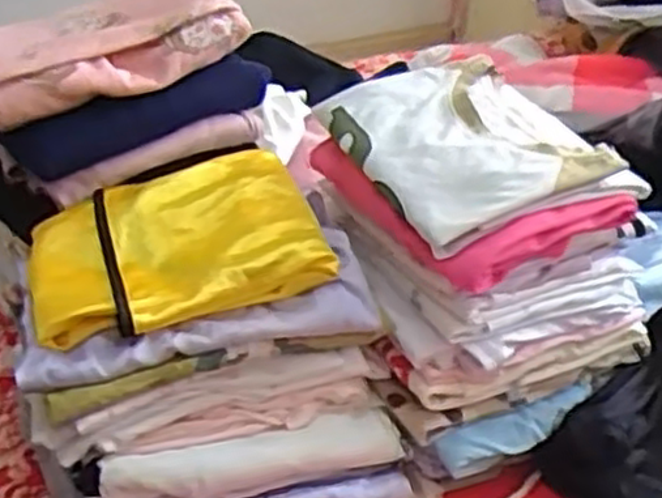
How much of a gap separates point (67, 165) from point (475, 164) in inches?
14.41

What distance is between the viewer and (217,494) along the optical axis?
66.5 centimetres

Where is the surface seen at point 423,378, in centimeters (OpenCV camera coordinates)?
(7.2, 10.1, 70.4)

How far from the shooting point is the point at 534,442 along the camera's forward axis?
0.754 m

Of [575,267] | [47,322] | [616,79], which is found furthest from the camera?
[616,79]

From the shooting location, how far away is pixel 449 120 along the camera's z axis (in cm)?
74.5

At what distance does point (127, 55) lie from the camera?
807mm

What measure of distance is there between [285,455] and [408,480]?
0.373 feet

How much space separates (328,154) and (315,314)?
6.01 inches

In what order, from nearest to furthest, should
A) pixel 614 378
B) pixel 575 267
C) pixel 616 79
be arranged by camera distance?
pixel 575 267 → pixel 614 378 → pixel 616 79

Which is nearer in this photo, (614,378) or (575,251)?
(575,251)

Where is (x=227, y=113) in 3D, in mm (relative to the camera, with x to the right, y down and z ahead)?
(-103, -135, 889)

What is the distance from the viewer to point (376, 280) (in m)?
0.774

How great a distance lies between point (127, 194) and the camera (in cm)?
74.1

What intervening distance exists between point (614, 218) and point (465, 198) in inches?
4.94

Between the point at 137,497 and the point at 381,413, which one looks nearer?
the point at 137,497

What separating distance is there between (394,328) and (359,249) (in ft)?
0.341

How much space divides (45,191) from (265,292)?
0.255 m

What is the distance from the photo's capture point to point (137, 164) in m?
0.833

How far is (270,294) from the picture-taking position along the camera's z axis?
0.694 m

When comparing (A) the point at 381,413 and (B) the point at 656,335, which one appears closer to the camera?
(A) the point at 381,413

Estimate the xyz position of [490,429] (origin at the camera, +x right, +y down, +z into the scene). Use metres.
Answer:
(0.130, 0.147, 0.743)

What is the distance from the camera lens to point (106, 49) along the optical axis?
80.9cm
